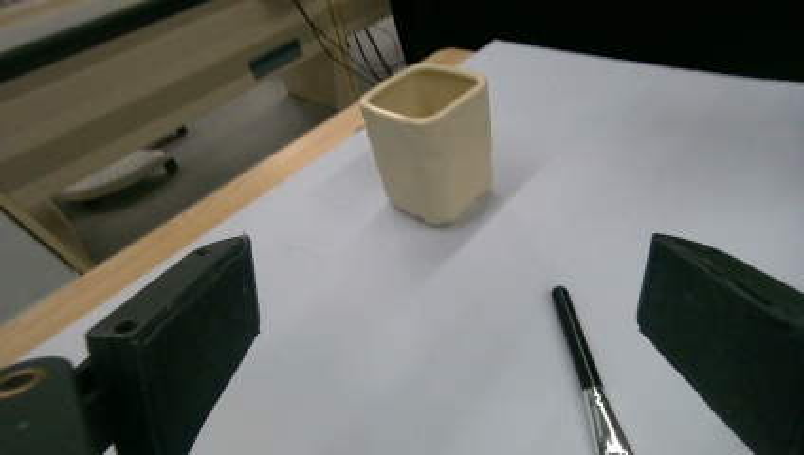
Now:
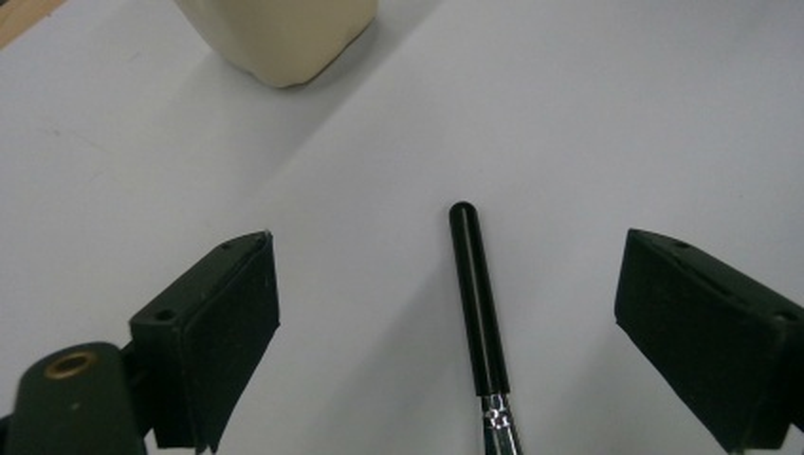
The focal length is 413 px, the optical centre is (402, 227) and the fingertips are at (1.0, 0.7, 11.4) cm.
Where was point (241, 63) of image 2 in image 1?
[409, 208]
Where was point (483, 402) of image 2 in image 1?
[588, 393]
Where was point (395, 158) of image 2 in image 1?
[511, 264]
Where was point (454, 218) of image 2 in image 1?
[554, 296]
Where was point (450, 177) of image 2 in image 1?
[548, 274]
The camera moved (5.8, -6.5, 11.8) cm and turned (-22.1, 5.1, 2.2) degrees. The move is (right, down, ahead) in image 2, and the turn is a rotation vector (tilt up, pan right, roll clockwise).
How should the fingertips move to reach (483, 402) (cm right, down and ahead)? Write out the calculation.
In image 1: (588, 393)
Lens distortion: small
With the camera's turn undone = (588, 393) rotated by (22.1, -5.1, -2.2) degrees = (537, 217)
Disparity in y = 217 - 402 = -185 px
Pixels from centre = 217 - 227 = -10 px
Depth = (focal length * move down - pixels from centre * move ahead) / disparity = (413 * (-6.5) - (-10) * 11.8) / (-185) = (-2684.5 - (-118)) / (-185) = -2566.5 / (-185) = 13.9 cm
Right of the camera = (x - centre x) * depth / focal length = (483 - 402) * 13.9 / 413 = 2.7 cm
Down from the camera = (y - centre y) * depth / focal length = (402 - 227) * 13.9 / 413 = 5.9 cm
From the fingertips = (right, down, depth) - fingertips = (2.7, 5.9, 13.9) - (1.0, 0.7, 11.4) = (1.7, 5.2, 2.5) cm
Between the fingers? no
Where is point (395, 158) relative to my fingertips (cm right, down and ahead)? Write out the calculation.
In image 1: (511, 264)
Lens distortion: small
With the camera's turn undone = (511, 264) rotated by (22.1, -5.1, -2.2) degrees = (474, 98)
Disparity in x = 474 - 395 = 79 px
Pixels from centre = 474 - 402 = 72 px
Depth = (focal length * move right - pixels from centre * move ahead) / disparity = (413 * 5.8 - 72 * 11.8) / 79 = (2395.4 - 849.6) / 79 = 1545.8 / 79 = 19.6 cm
Right of the camera = (x - centre x) * depth / focal length = (395 - 402) * 19.6 / 413 = -0.3 cm
Down from the camera = (y - centre y) * depth / focal length = (158 - 227) * 19.6 / 413 = -3.3 cm
From the fingertips = (right, down, depth) - fingertips = (-0.3, -3.3, 19.6) - (1.0, 0.7, 11.4) = (-1.3, -4.0, 8.2) cm
Between the fingers? no
